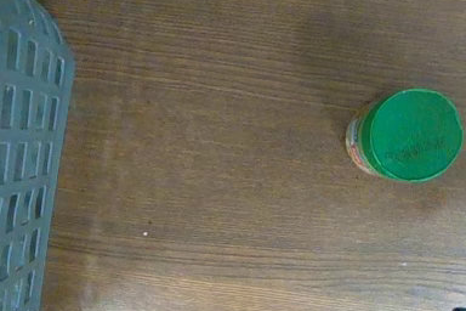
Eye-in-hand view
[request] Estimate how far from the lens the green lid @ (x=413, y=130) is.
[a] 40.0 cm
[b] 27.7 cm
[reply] b
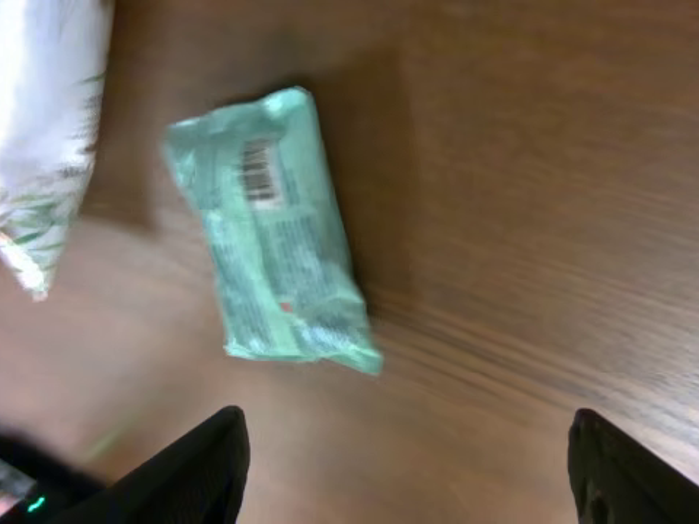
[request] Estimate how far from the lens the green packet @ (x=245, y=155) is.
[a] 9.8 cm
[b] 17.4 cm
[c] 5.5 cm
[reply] b
